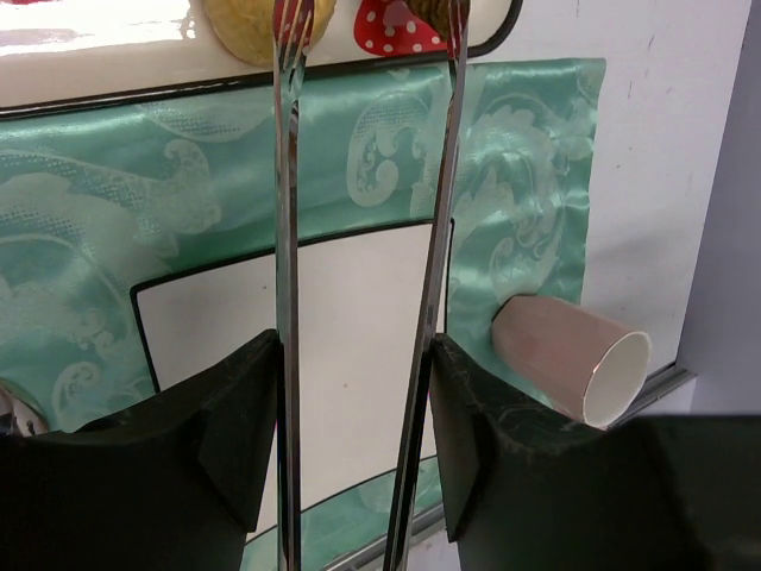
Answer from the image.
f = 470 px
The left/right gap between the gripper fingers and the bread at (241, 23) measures 5.6 cm left.
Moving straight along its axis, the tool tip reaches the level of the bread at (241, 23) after 15.0 cm.
